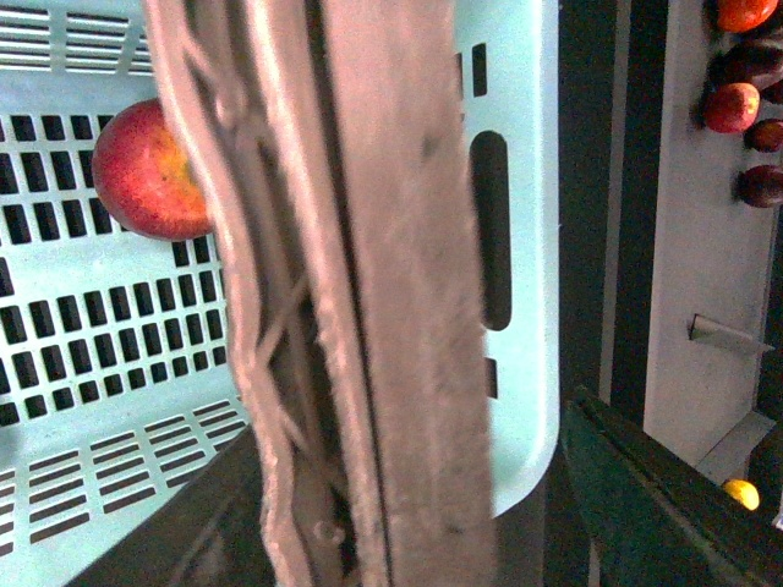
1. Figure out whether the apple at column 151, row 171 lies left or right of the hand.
left
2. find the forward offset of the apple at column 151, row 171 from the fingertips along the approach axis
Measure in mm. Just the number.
167
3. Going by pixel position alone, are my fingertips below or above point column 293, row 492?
above
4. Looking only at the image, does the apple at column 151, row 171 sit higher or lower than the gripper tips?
higher
